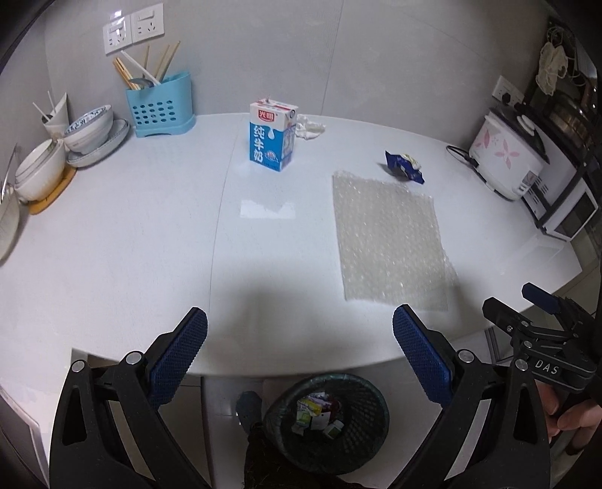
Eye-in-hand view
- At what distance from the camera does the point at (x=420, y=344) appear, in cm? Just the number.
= 7.8
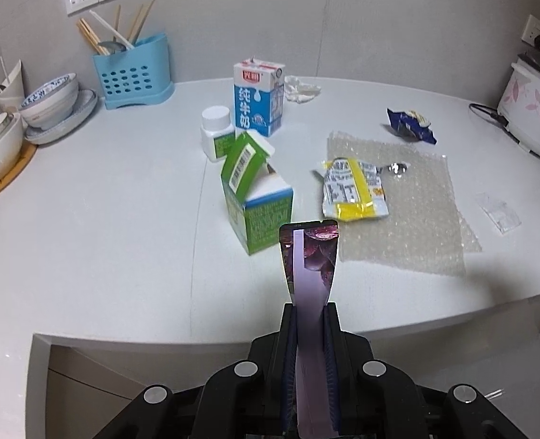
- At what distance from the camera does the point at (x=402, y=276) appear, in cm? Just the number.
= 27.9
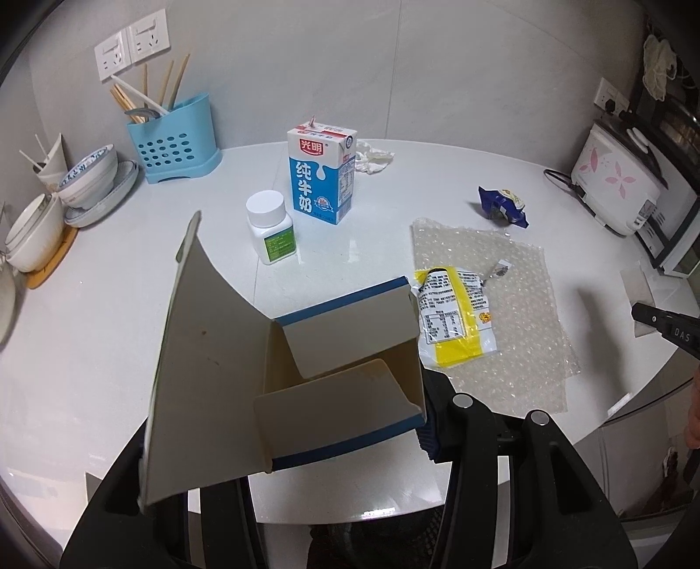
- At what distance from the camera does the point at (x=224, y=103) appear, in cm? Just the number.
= 35.4
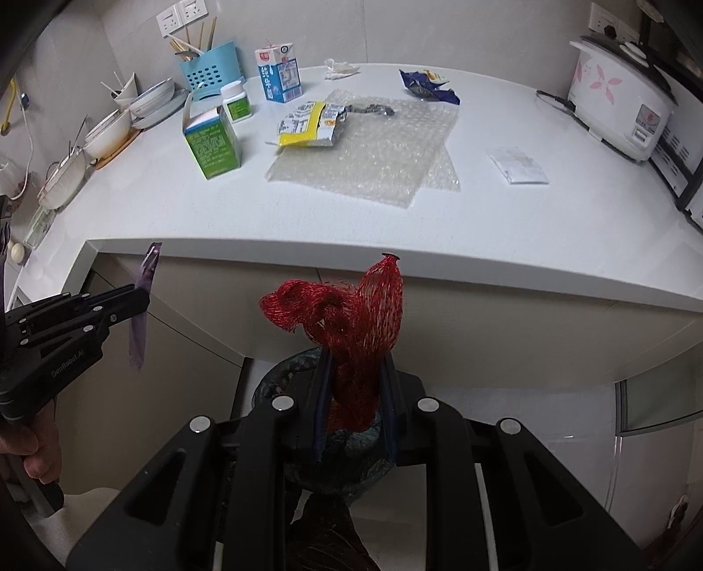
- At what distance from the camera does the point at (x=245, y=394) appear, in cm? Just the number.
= 91.6
